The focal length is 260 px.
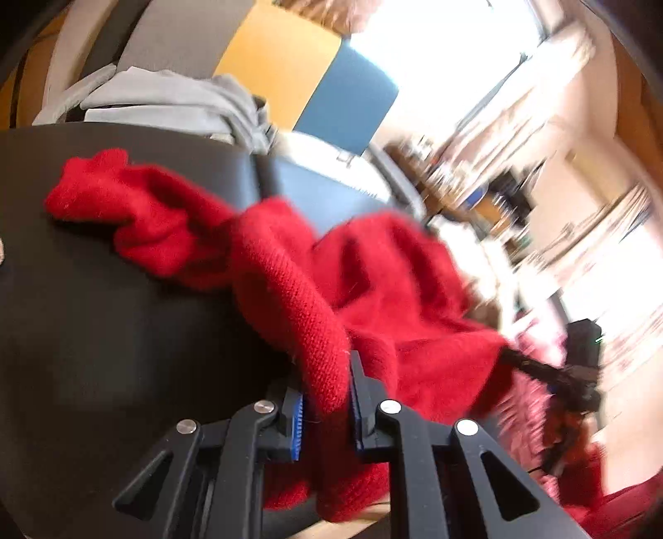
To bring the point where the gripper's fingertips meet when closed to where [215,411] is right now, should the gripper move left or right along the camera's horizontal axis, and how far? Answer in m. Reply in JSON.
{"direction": "left", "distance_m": 0.085}

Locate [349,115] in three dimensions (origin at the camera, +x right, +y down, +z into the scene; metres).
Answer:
(0.094, -0.722, 0.887)

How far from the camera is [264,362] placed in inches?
8.31

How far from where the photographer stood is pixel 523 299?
7.517 ft

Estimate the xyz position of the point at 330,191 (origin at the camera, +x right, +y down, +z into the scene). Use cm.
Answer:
(0.8, -19.0, 47.4)

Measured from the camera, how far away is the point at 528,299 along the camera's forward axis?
2.253 metres

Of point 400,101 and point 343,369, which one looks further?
point 400,101

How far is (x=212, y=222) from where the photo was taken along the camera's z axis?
18.5cm

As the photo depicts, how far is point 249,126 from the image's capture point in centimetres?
60.6

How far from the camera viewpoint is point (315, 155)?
2.451 feet

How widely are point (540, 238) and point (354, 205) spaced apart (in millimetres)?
3169

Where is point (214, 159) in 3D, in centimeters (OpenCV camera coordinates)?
(-17.4, -20.1, 33.3)

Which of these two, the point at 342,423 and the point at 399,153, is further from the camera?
the point at 399,153

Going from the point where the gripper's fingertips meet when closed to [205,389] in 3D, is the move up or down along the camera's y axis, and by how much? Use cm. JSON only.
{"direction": "down", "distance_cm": 4.4}

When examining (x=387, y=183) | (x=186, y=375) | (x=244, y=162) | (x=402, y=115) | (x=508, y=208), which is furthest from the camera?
(x=508, y=208)

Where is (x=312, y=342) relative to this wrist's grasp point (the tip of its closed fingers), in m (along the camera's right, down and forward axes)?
(-0.005, -0.015, -0.039)

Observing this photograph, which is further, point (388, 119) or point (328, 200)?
point (388, 119)

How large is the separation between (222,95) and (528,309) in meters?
3.206

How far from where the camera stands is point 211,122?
49.8 cm

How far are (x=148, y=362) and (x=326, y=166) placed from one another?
748 mm

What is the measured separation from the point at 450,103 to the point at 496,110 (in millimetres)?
337

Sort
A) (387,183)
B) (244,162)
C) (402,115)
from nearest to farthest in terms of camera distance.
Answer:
1. (244,162)
2. (387,183)
3. (402,115)

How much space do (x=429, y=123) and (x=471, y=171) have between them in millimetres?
434

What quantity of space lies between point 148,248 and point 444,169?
1550 mm

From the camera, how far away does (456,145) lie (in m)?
1.428

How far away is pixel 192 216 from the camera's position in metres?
0.182

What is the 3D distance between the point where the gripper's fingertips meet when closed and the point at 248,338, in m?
0.109
